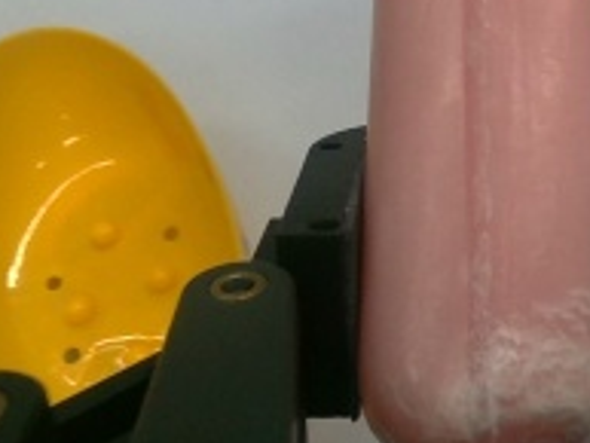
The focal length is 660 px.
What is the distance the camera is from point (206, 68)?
24.0 centimetres

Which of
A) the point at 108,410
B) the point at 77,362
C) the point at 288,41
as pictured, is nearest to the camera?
the point at 108,410

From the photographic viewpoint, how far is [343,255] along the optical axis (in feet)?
0.267

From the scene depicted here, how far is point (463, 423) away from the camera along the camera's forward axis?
75 millimetres

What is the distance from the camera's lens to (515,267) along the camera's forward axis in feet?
0.255

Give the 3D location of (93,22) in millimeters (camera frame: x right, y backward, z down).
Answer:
(-70, -251, -71)

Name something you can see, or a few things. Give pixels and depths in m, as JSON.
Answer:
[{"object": "yellow shell-like dish", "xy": [47, 233], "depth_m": 0.192}]

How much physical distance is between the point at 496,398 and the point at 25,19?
0.233 m

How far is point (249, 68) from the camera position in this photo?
238 millimetres

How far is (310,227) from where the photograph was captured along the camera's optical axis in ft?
0.274

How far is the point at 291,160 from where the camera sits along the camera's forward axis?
0.222 meters

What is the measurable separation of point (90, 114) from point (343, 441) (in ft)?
0.369

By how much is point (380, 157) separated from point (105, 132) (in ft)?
0.397

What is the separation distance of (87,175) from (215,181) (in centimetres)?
4.9

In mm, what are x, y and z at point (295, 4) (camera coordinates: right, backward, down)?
(1, -247, -81)

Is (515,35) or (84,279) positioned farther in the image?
(84,279)

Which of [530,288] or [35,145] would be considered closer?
[530,288]

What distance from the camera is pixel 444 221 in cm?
8.2
